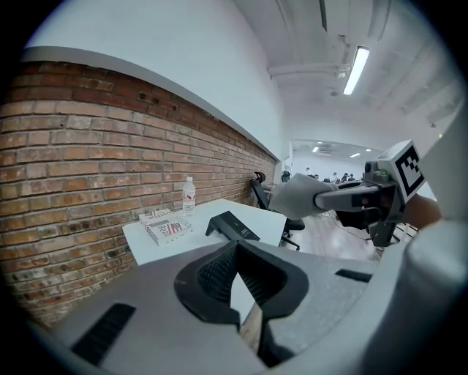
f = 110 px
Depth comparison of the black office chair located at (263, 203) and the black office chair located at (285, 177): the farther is the black office chair located at (285, 177).
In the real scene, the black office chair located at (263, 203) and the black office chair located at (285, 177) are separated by 84 in, point to point.
